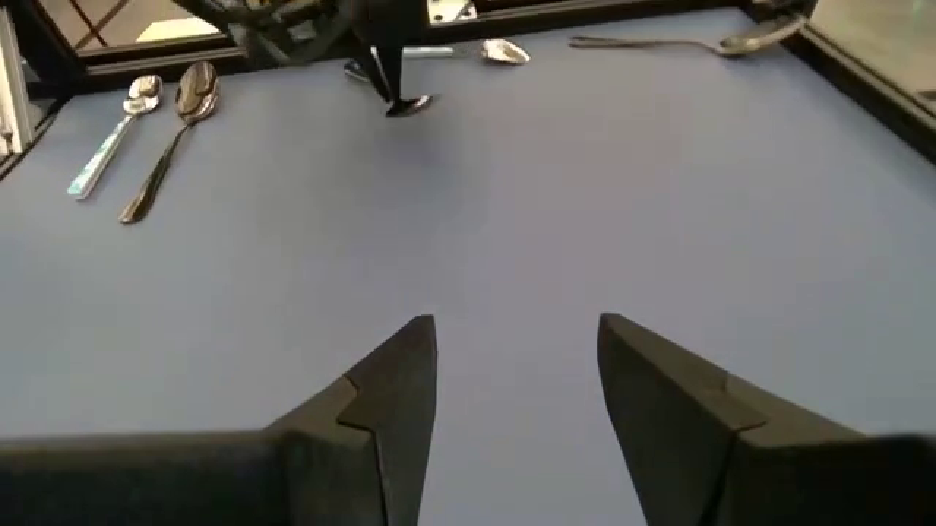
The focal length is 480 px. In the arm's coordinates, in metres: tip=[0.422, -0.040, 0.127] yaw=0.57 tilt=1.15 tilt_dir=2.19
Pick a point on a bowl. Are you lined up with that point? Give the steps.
Bowl: at (413, 103)
Spot straight below the gripper: (518, 521)
Error right in the image ≈ -0.072 m
Error up in the image ≈ 0.342 m
Image right, in the arm's axes = (cos(yaw), sin(yaw)) = (cos(0.57), sin(0.57)) = (0.842, 0.540)
Image up, in the arm's axes = (-sin(yaw), cos(yaw)) = (-0.540, 0.842)
Move = error right * image right + error up * image up = -0.072 * (0.842, 0.540) + 0.342 * (-0.540, 0.842) = (-0.245, 0.249) m
Goal = tip + move = (0.422, -0.040) + (-0.245, 0.249) = (0.177, 0.209) m
Distance to move = sqrt((-0.245)^2 + 0.249^2) = 0.349 m
Lined up (within 0.02 m)? 0.349 >= 0.02, so no
